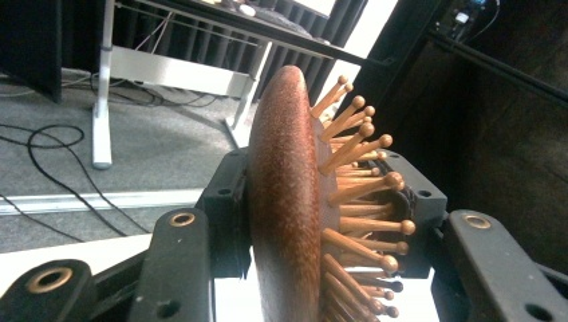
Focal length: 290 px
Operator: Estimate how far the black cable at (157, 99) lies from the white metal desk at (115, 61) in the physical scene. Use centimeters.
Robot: 48.4
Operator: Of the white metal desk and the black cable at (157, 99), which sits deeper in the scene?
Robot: black cable
